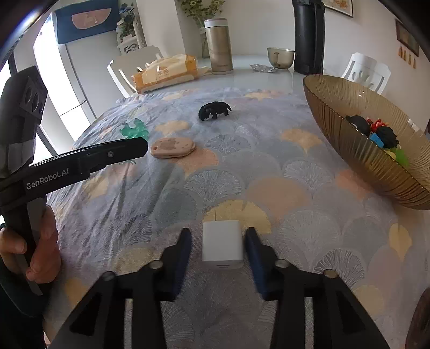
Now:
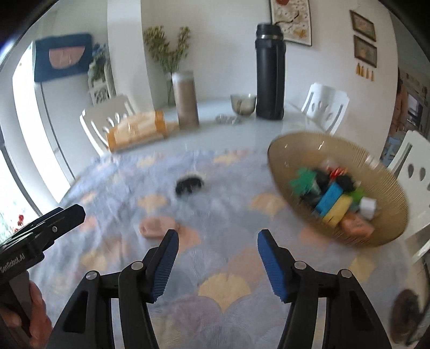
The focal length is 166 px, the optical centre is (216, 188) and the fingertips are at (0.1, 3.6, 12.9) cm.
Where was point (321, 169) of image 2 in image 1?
[361, 117]
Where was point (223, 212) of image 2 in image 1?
[249, 137]
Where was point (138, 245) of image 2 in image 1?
[146, 165]
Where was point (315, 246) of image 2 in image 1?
[353, 193]
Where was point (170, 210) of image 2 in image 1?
[189, 132]
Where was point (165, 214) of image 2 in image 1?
[183, 135]
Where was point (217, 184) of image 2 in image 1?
[246, 114]
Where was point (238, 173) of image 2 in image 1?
[271, 107]
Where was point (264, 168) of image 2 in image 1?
[300, 107]
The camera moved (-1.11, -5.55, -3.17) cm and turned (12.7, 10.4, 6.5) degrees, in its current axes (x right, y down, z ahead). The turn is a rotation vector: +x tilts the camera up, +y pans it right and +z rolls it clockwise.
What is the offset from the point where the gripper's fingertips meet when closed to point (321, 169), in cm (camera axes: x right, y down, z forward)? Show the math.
Same point in image 1: (361, 117)
Lens distortion: too large to triangulate
Estimated depth ≈ 25.4 cm
Right of the camera ≈ 18.9 cm
Down from the camera ≈ -3.5 cm
Offset = (right, down, depth) − fingertips = (18.9, -3.5, 25.4) − (0.1, 3.6, 12.9) = (18.8, -7.1, 12.5) cm
Between the fingers? no
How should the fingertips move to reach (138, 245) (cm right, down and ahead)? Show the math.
Same point in image 1: (146, 165)
Lens distortion: too large to triangulate
Estimated depth ≈ 20.5 cm
Right of the camera ≈ -10.9 cm
Down from the camera ≈ 7.9 cm
Offset = (right, down, depth) − fingertips = (-10.9, 7.9, 20.5) − (0.1, 3.6, 12.9) = (-11.0, 4.3, 7.6) cm
Between the fingers? no
